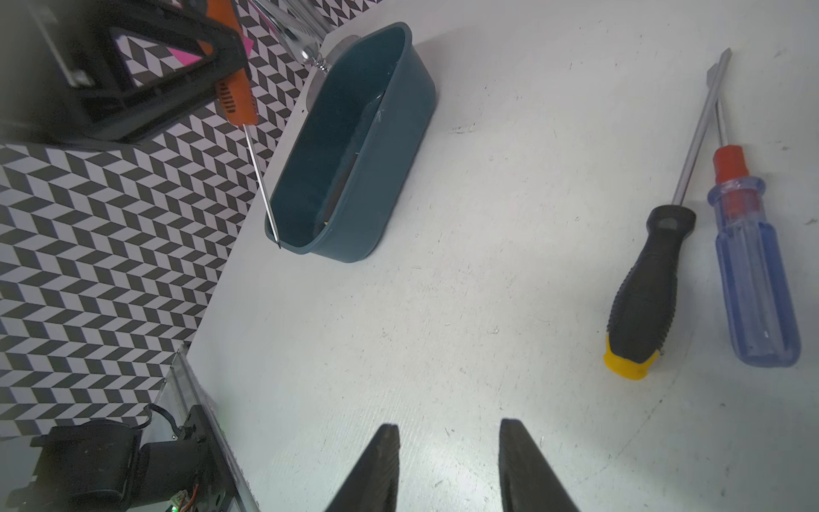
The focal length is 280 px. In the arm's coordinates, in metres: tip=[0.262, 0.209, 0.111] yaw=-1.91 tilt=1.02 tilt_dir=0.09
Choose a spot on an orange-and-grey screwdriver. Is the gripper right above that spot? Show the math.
Orange-and-grey screwdriver: pixel (234, 93)
Where the gripper would land: (531, 420)
Gap right in the picture: about -0.098 m
Gap up in the picture: about 0.157 m
Picture right, in the arm's axes = (cos(yaw), sin(yaw)) = (cos(-1.91), sin(-1.91)) = (-0.333, -0.943)
Picture up, in the arm's axes = (-sin(yaw), cos(yaw)) = (0.943, -0.333)
Move = gap right * picture right + gap up * picture up = -0.098 * (-0.333, -0.943) + 0.157 * (0.943, -0.333) = (0.181, 0.040) m
Goal = tip + move = (0.262, 0.209) + (0.181, 0.040) = (0.443, 0.249) m
Length of the move = sqrt(0.181^2 + 0.040^2) = 0.185 m
Lined up (within 0.02 m)? 0.185 >= 0.02, so no
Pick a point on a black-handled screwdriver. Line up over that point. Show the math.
Black-handled screwdriver: pixel (644, 306)
Where the gripper would land: (531, 420)
Gap right in the picture: about 0.067 m
Gap up in the picture: about 0.049 m
Picture right, in the arm's axes = (cos(yaw), sin(yaw)) = (cos(-1.91), sin(-1.91)) = (-0.333, -0.943)
Picture up, in the arm's axes = (-sin(yaw), cos(yaw)) = (0.943, -0.333)
Move = gap right * picture right + gap up * picture up = 0.067 * (-0.333, -0.943) + 0.049 * (0.943, -0.333) = (0.024, -0.079) m
Goal = tip + move = (0.262, 0.209) + (0.024, -0.079) = (0.286, 0.130) m
Length of the move = sqrt(0.024^2 + (-0.079)^2) = 0.083 m
Lined up before moving (within 0.02 m)? 0.083 >= 0.02, so no
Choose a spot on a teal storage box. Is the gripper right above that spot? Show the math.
Teal storage box: pixel (396, 98)
Where the gripper would land: (531, 420)
Gap right in the picture: about -0.075 m
Gap up in the picture: about 0.255 m
Picture right, in the arm's axes = (cos(yaw), sin(yaw)) = (cos(-1.91), sin(-1.91)) = (-0.333, -0.943)
Picture up, in the arm's axes = (-sin(yaw), cos(yaw)) = (0.943, -0.333)
Move = gap right * picture right + gap up * picture up = -0.075 * (-0.333, -0.943) + 0.255 * (0.943, -0.333) = (0.265, -0.014) m
Goal = tip + move = (0.262, 0.209) + (0.265, -0.014) = (0.527, 0.195) m
Length of the move = sqrt(0.265^2 + (-0.014)^2) = 0.265 m
Lined up (within 0.02 m)? 0.265 >= 0.02, so no
